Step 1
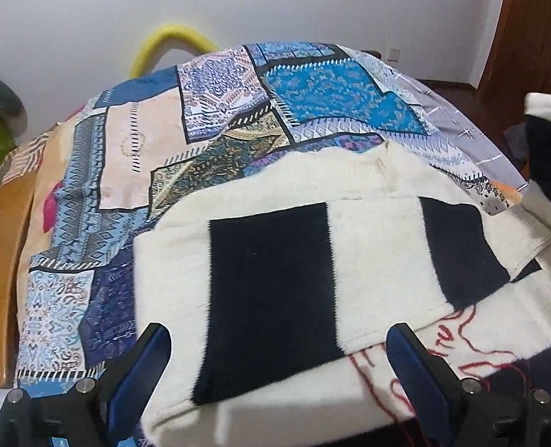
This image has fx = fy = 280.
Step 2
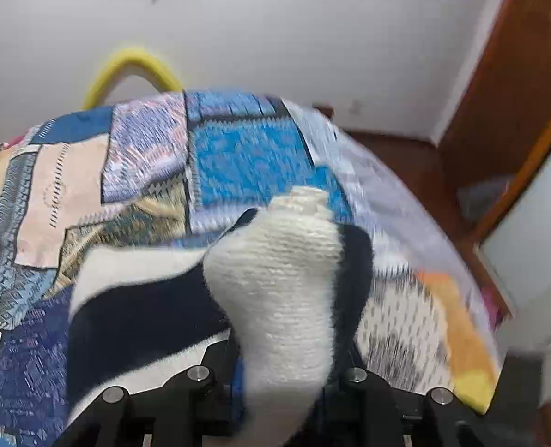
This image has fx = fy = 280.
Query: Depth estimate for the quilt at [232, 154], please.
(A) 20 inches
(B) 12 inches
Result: (A)
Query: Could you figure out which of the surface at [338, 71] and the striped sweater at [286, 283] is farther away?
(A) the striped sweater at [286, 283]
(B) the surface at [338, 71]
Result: (B)
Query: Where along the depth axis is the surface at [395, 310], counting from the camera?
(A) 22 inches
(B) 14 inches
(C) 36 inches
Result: (B)
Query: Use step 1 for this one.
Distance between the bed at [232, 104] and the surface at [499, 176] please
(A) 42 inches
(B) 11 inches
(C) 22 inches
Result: (C)
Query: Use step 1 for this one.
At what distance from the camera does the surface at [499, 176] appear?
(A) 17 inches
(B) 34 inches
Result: (A)
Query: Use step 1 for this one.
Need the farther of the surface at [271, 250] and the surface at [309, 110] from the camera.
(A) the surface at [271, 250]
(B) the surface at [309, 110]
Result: (B)
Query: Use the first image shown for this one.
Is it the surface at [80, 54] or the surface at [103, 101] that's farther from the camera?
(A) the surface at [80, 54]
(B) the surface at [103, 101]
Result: (A)
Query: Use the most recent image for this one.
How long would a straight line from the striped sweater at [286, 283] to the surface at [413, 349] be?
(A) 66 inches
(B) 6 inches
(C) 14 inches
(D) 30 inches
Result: (C)
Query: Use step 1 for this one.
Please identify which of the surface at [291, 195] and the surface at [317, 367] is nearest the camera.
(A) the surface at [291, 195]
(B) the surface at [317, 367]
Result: (B)
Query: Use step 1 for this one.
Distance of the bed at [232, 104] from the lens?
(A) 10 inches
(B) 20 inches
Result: (B)
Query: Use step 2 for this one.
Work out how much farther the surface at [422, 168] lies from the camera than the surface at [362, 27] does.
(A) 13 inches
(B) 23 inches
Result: (B)
